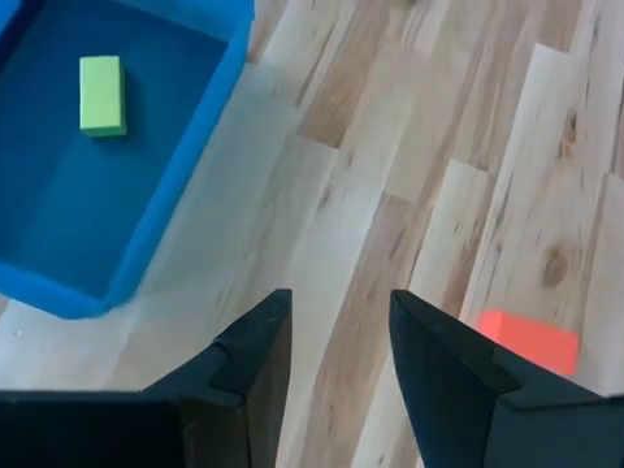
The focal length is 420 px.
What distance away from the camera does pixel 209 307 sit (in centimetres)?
30.8

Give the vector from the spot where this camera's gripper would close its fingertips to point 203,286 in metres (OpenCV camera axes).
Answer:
(-0.090, 0.019, 0.201)

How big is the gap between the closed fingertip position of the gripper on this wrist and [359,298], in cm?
21.5

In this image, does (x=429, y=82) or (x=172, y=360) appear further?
(x=429, y=82)

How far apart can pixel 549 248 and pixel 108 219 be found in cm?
34.9

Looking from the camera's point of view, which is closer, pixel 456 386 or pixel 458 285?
pixel 456 386

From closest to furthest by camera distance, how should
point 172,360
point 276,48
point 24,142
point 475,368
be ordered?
point 475,368, point 172,360, point 24,142, point 276,48

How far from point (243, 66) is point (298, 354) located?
0.238m

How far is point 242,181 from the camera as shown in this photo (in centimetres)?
33.1

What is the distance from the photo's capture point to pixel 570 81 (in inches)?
15.10

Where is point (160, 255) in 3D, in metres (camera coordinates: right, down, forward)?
(-0.113, 0.016, 0.312)

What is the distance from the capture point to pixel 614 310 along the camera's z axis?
0.338 metres

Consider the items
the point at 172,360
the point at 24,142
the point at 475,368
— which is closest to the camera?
the point at 475,368

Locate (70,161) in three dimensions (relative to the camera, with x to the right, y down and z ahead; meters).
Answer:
(-0.184, -0.055, 0.319)

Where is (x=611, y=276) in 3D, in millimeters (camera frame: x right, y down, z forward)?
(246, 35, 344)

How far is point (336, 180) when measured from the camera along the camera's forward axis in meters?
0.339

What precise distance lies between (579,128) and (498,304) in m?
0.181

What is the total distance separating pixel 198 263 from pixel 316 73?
187mm

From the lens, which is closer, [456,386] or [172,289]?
[456,386]

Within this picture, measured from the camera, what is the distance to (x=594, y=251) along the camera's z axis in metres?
0.348

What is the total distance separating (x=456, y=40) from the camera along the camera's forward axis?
0.382 metres

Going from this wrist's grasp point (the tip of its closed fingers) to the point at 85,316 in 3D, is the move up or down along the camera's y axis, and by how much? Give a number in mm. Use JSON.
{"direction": "down", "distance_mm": 32}

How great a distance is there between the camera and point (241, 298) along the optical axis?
1.023 ft

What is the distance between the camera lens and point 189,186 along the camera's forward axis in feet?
1.069

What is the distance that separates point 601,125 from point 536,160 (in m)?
0.076

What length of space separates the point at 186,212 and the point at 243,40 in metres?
0.138

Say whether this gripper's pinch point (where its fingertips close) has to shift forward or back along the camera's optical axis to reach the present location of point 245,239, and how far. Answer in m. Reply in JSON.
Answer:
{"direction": "forward", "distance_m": 0.212}
